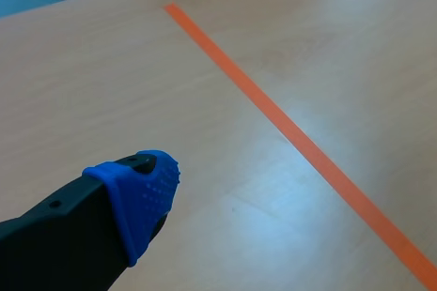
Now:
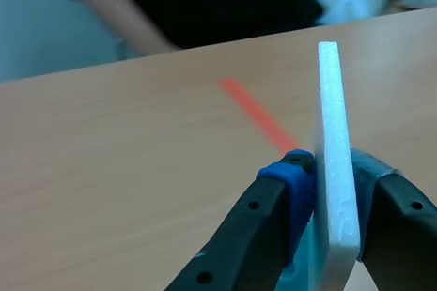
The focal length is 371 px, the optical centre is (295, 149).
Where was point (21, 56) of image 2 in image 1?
out of view
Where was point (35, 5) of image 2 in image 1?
out of view
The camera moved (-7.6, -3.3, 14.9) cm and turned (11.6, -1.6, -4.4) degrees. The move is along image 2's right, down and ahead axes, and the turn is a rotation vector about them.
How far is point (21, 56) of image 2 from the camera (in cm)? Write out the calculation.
Match in image 1: out of view, so can't triangulate
Estimated depth ≈ 83.0 cm
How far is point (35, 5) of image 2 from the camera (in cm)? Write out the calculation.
Match in image 1: out of view, so can't triangulate
Estimated depth ≈ 79.0 cm
